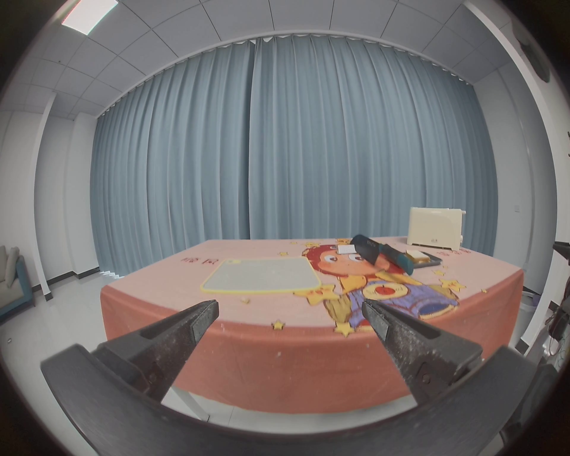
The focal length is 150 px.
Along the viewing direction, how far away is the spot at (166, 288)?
28.0 cm or so.
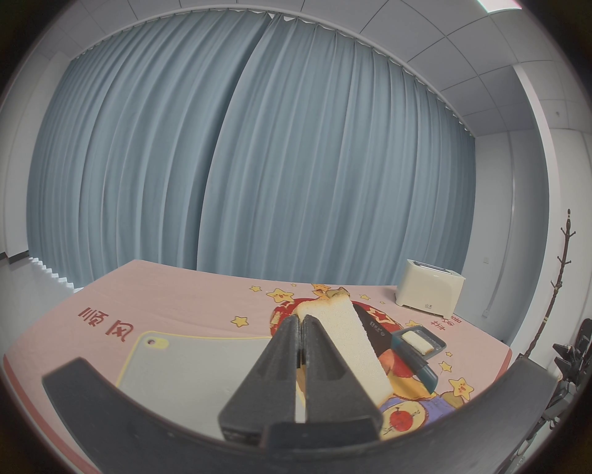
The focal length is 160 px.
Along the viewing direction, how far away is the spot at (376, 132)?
105.0 cm or so.
